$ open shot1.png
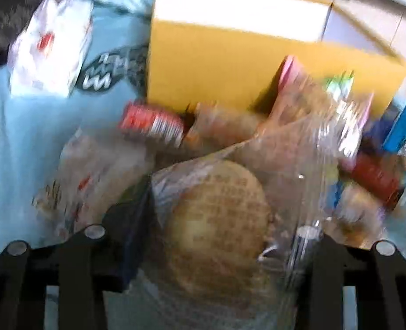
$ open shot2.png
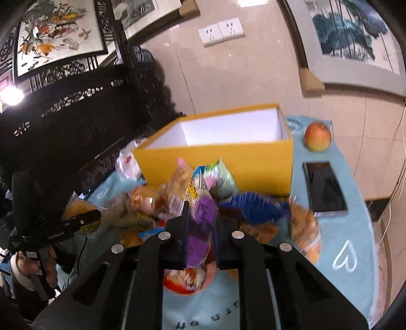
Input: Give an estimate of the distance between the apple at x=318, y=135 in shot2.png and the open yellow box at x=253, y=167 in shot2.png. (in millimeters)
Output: About 224 millimetres
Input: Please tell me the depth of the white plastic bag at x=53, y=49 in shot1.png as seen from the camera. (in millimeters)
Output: About 278 millimetres
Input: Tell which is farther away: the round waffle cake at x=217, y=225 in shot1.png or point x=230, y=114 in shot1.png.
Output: Point x=230, y=114 in shot1.png
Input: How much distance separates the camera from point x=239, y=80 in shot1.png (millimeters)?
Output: About 260 millimetres
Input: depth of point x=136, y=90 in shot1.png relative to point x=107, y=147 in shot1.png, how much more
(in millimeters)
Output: About 121 millimetres
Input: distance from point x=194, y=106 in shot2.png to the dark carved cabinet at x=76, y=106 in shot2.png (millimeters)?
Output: About 499 millimetres
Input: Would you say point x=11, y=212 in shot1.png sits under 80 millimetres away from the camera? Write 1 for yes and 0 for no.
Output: 0
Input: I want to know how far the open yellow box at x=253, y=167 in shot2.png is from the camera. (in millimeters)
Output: About 232 millimetres
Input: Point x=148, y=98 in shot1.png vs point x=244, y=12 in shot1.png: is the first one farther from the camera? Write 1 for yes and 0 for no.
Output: 0
